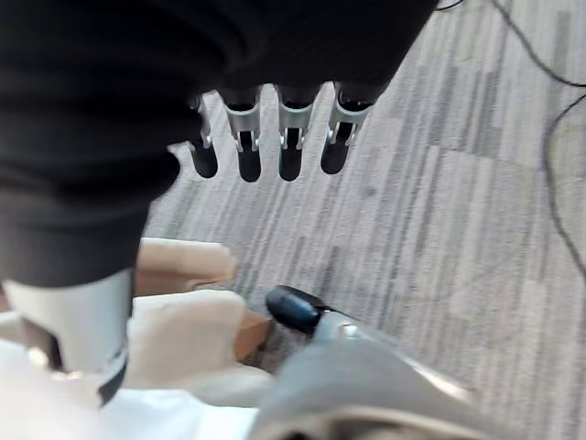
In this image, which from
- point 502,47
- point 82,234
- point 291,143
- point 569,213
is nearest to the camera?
point 82,234

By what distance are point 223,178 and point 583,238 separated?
2.368 feet

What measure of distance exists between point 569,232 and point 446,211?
0.711 feet

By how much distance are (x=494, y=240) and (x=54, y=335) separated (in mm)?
656

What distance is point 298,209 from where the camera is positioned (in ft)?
2.031

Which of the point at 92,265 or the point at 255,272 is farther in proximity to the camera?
the point at 255,272

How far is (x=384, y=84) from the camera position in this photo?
0.083 m

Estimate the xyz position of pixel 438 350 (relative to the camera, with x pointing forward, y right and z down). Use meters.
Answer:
(0.515, 0.271, 0.204)

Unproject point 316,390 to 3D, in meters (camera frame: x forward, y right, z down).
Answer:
(0.123, 0.013, 0.066)

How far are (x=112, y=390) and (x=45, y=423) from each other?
2.57 inches

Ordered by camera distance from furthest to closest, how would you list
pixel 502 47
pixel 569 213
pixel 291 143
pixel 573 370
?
pixel 502 47 > pixel 569 213 > pixel 573 370 > pixel 291 143

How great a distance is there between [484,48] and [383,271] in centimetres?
57.7

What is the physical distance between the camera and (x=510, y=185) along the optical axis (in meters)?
0.566

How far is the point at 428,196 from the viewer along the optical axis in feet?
1.905

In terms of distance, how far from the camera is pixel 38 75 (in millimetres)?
41

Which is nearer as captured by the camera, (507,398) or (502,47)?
(507,398)

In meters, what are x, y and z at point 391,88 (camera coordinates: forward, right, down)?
(0.660, 0.240, -0.339)

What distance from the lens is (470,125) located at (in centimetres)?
61.1

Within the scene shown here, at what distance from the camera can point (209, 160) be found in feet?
0.597

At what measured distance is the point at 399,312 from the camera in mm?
538

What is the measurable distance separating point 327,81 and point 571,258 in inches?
26.79

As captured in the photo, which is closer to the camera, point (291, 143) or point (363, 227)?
point (291, 143)

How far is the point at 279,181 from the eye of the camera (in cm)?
64.2
